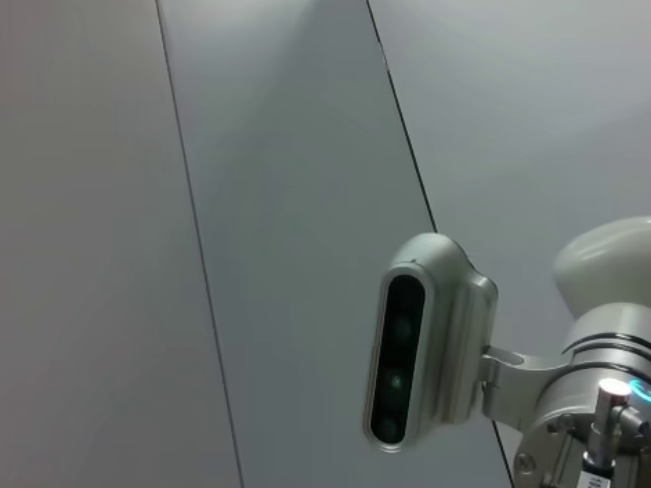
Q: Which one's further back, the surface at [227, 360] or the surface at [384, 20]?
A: the surface at [384, 20]
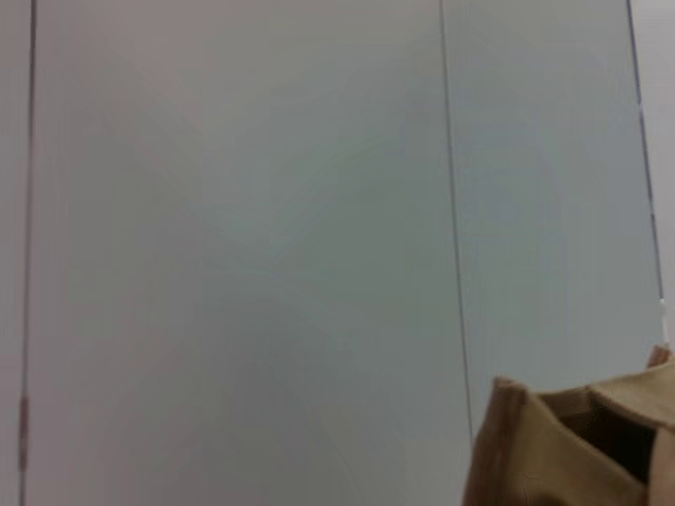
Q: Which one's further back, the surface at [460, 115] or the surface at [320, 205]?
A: the surface at [460, 115]
